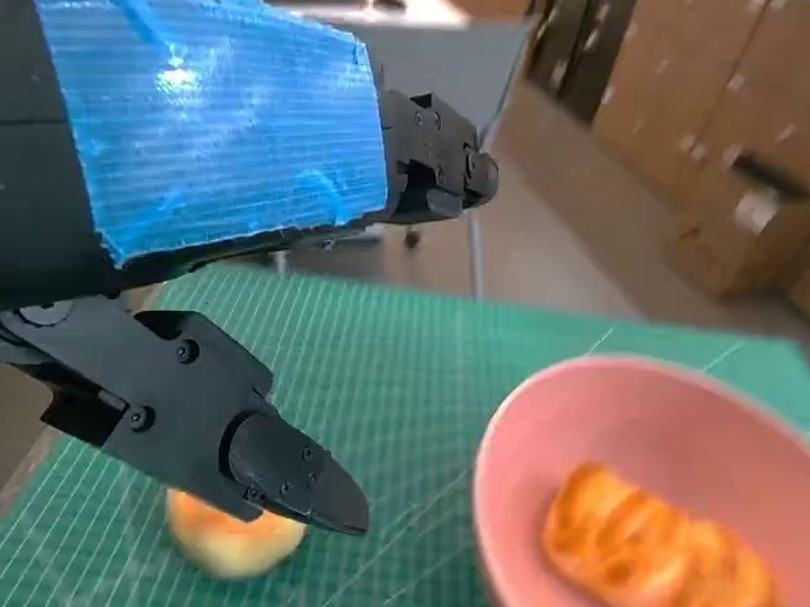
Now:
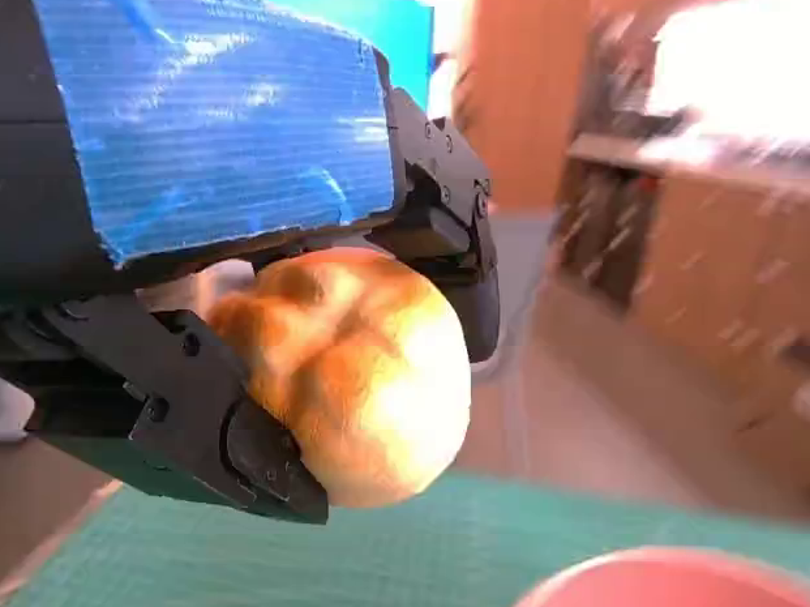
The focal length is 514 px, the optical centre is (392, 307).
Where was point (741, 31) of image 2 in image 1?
out of view
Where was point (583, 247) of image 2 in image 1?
[551, 49]
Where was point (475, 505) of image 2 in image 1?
[454, 319]
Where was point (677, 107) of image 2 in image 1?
out of view
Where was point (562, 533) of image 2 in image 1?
[526, 339]
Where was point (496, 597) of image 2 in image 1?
[473, 390]
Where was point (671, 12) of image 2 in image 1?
out of view
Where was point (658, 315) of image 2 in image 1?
[621, 124]
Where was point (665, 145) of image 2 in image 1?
out of view
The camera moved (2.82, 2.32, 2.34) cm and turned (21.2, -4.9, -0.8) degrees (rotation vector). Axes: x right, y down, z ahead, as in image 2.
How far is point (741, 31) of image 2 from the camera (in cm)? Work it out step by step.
Match in image 1: out of view, so can't triangulate
Depth by eye ≈ 216.3 cm
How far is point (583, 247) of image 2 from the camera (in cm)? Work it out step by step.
Match in image 1: (551, 49)
Lens distortion: small
Without the rotation = (551, 49) rotated by (-21.2, 4.9, 0.8) degrees = (584, 256)
Disparity in y = 256 − 247 = 9 px, too small to triangulate
Depth by eye ≈ 286.8 cm
